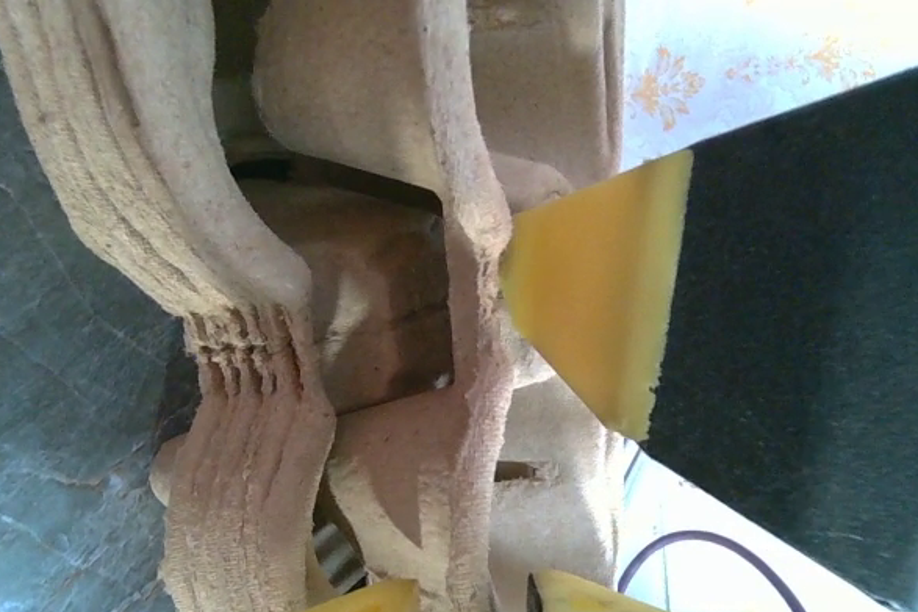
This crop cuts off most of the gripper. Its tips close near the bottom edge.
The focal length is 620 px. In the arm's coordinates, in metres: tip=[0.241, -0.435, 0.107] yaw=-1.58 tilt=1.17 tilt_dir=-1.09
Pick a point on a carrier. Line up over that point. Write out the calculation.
Carrier: at (247, 454)
Spot straight below the gripper: (114, 539)
Offset right in the picture ≈ -0.010 m (measured parallel to the ground, though from here the point appears right of the landing spot)
Offset up in the picture ≈ 0.022 m
Picture right, in the arm's axes = (cos(yaw), sin(yaw)) = (cos(-1.58), sin(-1.58)) = (-0.009, -1.000)
Picture up, in the arm's axes = (-sin(yaw), cos(yaw)) = (1.000, -0.009)
Move = offset right · picture right + offset up · picture up = -0.010 · (-0.009, -1.000) + 0.022 · (1.000, -0.009) = (0.022, 0.010) m
New position = tip + move = (0.241, -0.435) + (0.022, 0.010) = (0.263, -0.425) m
Length of the move = √(0.022² + 0.010²) = 0.024 m
Lined up before moving (within 0.02 m)? 0.024 ≥ 0.02, so no
